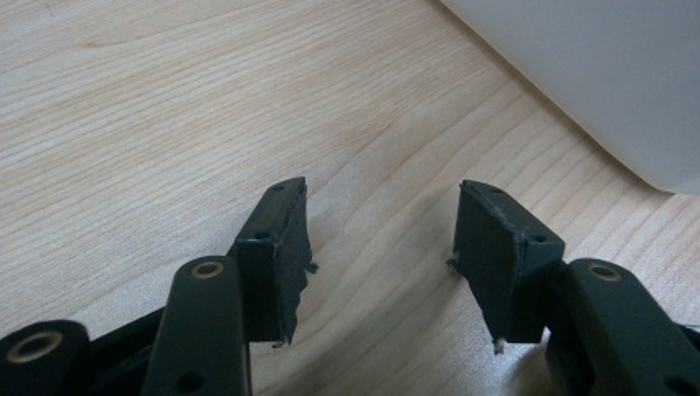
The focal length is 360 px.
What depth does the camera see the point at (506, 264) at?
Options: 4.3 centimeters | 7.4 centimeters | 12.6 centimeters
7.4 centimeters

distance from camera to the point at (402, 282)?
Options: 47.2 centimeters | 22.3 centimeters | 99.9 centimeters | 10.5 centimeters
10.5 centimeters

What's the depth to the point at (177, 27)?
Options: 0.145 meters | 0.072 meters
0.145 meters

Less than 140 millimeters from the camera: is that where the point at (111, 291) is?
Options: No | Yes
Yes

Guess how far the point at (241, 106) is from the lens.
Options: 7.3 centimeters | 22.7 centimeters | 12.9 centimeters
12.9 centimeters

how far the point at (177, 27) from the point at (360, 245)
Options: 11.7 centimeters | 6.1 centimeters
11.7 centimeters

